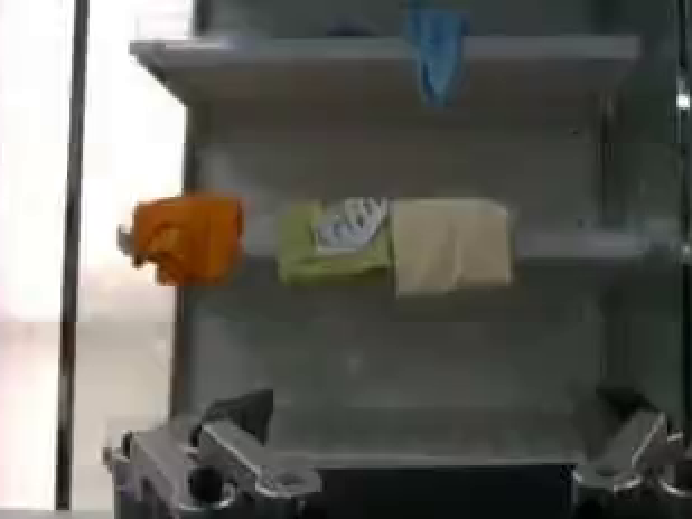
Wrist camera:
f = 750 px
Would you mind estimating how wide the cloth at pixel (451, 231) is? The width of the cloth at pixel (451, 231) is 0.19 metres.
Say how far the cloth at pixel (451, 231) is from the fabric at pixel (332, 233). The 3D distance between the cloth at pixel (451, 231) and the fabric at pixel (332, 233) comes to 0.20 metres.
narrower than 0.07 metres, the fabric at pixel (332, 233)? Answer yes or no. no
Tell me the actual length of the fabric at pixel (332, 233). Based on the photo, the length of the fabric at pixel (332, 233) is estimated at 0.18 metres.
